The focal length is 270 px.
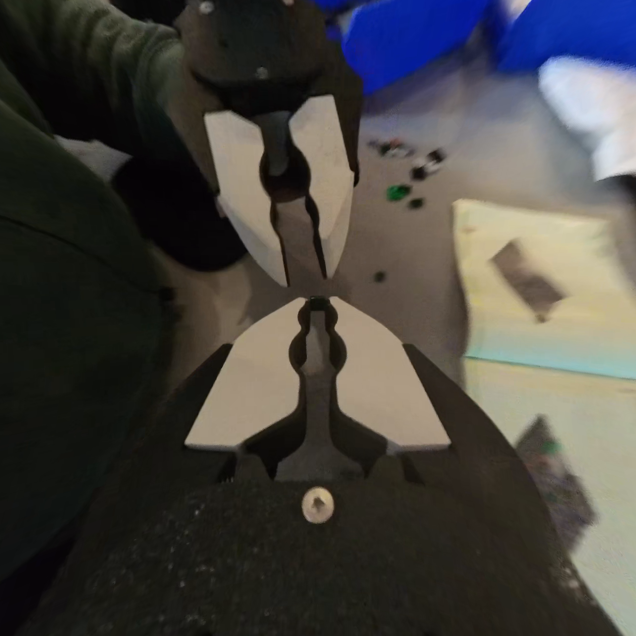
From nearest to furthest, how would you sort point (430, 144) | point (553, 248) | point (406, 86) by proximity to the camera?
point (553, 248), point (430, 144), point (406, 86)

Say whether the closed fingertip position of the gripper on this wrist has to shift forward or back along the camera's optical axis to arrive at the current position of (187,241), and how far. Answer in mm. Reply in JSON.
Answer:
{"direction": "forward", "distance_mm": 128}

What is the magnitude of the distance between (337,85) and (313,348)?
19.0cm

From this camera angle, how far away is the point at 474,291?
266 millimetres

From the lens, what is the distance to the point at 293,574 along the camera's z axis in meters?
0.041

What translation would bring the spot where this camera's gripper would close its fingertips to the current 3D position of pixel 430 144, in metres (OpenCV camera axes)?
(0.148, -0.220, 0.207)

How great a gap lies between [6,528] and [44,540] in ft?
0.142

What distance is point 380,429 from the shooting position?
2.63 inches

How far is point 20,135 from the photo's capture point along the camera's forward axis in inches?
6.13

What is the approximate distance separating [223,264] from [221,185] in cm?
15.2

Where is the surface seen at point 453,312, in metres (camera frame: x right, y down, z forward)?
(0.138, -0.006, 0.272)

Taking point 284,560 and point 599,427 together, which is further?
point 599,427

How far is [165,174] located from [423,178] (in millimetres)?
304

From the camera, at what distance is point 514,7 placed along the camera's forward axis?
0.400m

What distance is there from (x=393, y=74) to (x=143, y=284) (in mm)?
429

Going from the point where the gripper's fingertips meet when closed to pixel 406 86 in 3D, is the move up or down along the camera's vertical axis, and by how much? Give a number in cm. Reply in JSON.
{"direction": "up", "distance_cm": 32.8}

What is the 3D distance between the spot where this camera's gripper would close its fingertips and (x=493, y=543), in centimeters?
11.3

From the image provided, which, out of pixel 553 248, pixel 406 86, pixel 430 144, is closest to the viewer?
pixel 553 248

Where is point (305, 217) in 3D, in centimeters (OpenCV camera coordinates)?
(-1.4, -11.5, 30.6)

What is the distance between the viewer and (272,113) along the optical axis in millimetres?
155

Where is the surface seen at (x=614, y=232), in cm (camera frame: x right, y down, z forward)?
(34.8, -10.1, 31.3)

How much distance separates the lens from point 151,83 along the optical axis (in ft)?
0.749

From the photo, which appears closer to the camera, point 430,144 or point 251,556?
point 251,556

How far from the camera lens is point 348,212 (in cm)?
14.1

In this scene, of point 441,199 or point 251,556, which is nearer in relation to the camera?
point 251,556

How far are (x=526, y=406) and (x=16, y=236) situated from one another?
38.5cm

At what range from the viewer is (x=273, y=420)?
0.069 m
